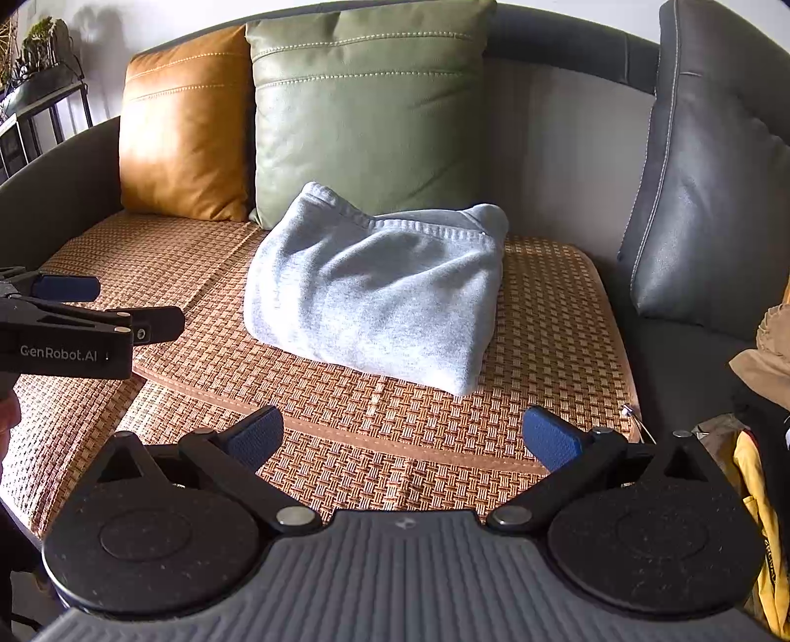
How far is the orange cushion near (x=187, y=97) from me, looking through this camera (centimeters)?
50.7 cm.

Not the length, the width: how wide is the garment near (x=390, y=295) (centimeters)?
23.5 cm.

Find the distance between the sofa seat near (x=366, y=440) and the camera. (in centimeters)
30.1 cm.

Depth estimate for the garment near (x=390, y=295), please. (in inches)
12.3 in.

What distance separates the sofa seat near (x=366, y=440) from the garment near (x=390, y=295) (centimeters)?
12.5 cm.

